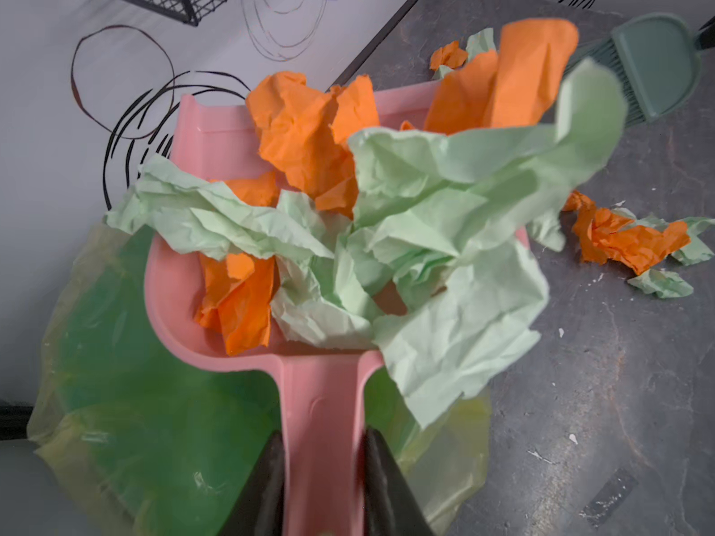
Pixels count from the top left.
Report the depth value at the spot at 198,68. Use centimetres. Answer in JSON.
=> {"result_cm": 40.8}
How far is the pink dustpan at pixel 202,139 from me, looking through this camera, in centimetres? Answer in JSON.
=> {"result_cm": 14.8}
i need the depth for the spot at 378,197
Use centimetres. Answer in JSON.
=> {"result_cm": 9.7}
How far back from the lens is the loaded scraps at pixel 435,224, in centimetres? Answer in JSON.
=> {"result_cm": 9.0}
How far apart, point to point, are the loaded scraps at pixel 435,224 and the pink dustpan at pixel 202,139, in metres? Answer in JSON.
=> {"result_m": 0.128}
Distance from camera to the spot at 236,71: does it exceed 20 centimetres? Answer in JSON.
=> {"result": true}
